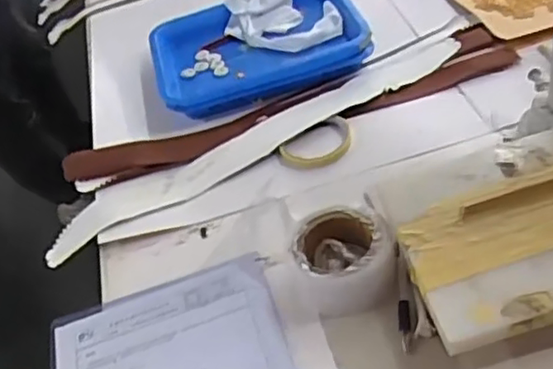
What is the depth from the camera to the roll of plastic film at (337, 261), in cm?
61.1
